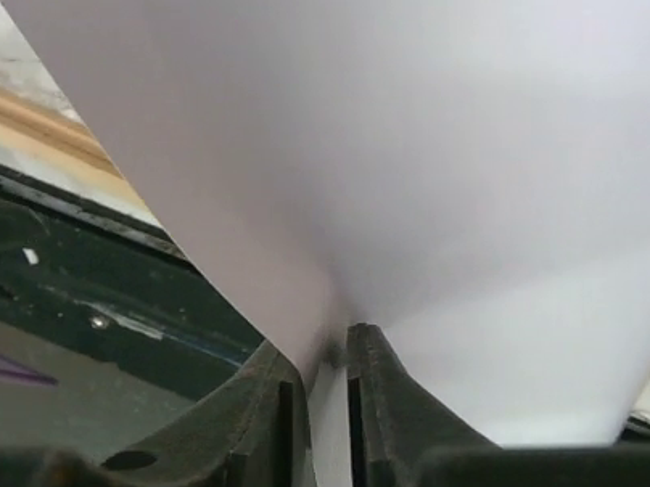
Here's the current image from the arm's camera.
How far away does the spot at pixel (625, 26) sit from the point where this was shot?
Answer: About 20.6 cm.
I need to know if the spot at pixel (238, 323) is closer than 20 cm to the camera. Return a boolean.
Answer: False
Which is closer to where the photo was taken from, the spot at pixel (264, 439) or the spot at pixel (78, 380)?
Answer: The spot at pixel (264, 439).
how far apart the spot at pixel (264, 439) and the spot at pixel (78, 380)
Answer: About 48.0 cm.
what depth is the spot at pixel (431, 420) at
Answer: About 8.6 cm.
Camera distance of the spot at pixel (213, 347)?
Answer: About 43.0 cm.
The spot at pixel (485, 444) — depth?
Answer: About 7.7 cm.
